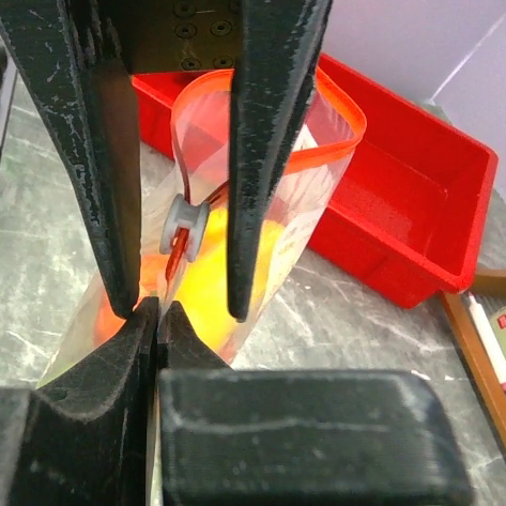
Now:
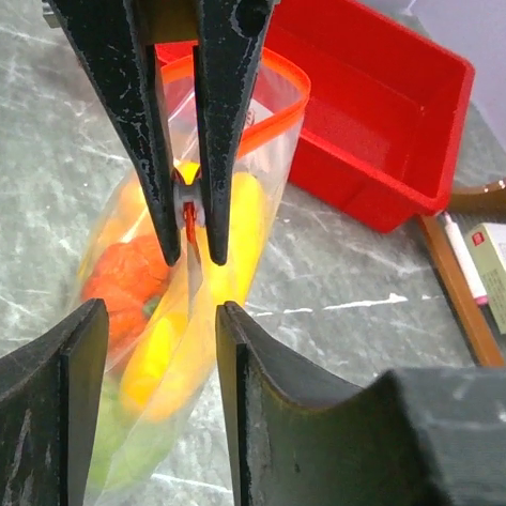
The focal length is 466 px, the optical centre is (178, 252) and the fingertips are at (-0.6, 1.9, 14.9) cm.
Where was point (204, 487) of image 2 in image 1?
out of view
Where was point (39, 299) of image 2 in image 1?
[55, 341]
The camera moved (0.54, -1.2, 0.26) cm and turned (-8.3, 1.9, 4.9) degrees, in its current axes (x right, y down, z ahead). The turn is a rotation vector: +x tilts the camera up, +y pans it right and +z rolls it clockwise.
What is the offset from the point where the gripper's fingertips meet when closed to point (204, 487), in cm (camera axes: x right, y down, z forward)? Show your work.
Same point in image 1: out of view, so can't triangulate
Estimated depth ~ 34.2 cm
Right of the camera ~ 2.0 cm
Down from the camera ~ 17.4 cm
From the fingertips = (right, down, depth) - fingertips = (2.0, 17.4, 34.2) - (-0.6, 1.9, 14.9) = (2.6, 15.5, 19.3) cm
Would the fingertips close on that exact spot? no
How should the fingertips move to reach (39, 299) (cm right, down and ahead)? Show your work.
Same point in image 1: (55, 341)
Lens distortion: small
Corrected for the turn = (55, 341) rotated by (8.3, -1.9, -4.9) degrees = (46, 284)
Disparity in y = 284 - 299 = -15 px
Pixels from centre = 284 - 252 = 32 px
Depth = (focal length * move down - pixels from centre * move ahead) / disparity = (466 * (-1.2) - 32 * 0.26) / (-15) = (-559.2 - 8.32) / (-15) = -567.52 / (-15) = 37.8 cm
Right of the camera = (x - centre x) * depth / focal length = (39 - 178) * 37.8 / 466 = -11.3 cm
Down from the camera = (y - centre y) * depth / focal length = (299 - 252) * 37.8 / 466 = 3.8 cm
From the fingertips = (right, down, depth) - fingertips = (-11.3, 3.8, 37.8) - (-0.6, 1.9, 14.9) = (-10.7, 1.9, 22.9) cm
Would the fingertips close on that exact spot? no
